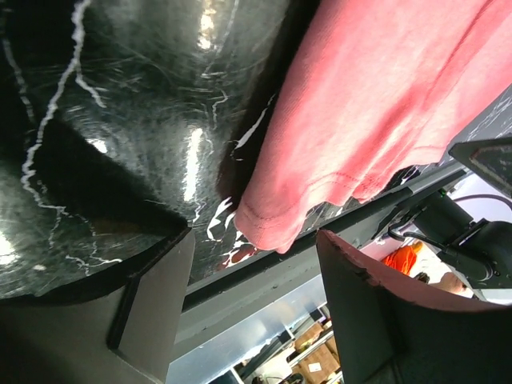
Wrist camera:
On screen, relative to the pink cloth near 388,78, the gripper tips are lower.
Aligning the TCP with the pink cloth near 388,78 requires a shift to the right.
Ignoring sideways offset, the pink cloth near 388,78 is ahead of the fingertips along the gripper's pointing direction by 42 mm.
